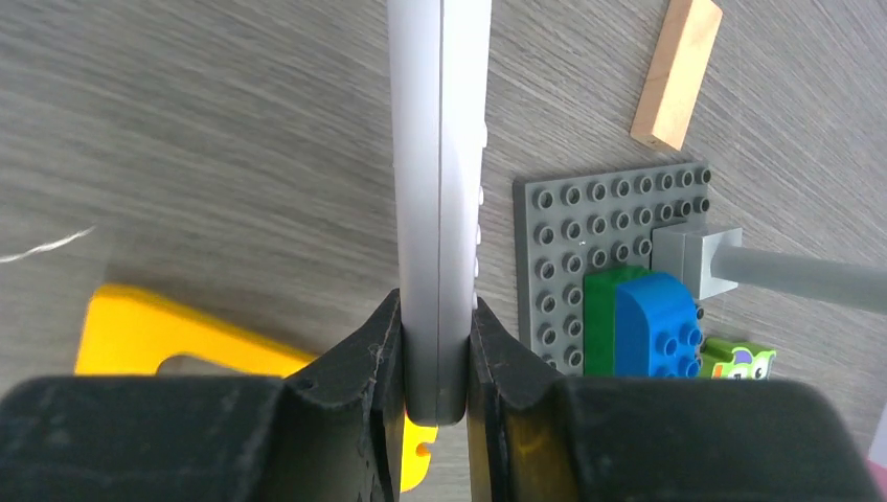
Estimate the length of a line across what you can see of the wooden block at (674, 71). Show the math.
Actual size ~ 2.9 cm
Endpoints: (649, 64), (701, 80)
Size in the image = sqrt((701 - 649)**2 + (80 - 64)**2) = 54 px
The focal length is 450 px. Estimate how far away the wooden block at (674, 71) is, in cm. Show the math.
Depth = focal length * actual size / size in the image = 450 * 2.9 / 54 = 24.2 cm
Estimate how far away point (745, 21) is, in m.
0.27
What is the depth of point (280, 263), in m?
0.16
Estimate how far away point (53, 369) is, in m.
0.14
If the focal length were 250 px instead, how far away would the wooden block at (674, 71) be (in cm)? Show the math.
Depth = focal length * actual size / size in the image = 250 * 2.9 / 54 = 13.4 cm
